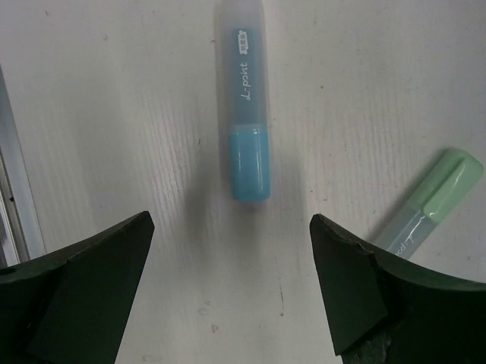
If a reach ended at the light green highlighter near (x=458, y=171) instead of the blue highlighter near (x=241, y=17), which way must the arm go to fix it, left or right? -> left
If this camera image were flipped horizontally twice, which side of the light green highlighter near (x=458, y=171) would the blue highlighter near (x=241, y=17) be on: left or right? -> left
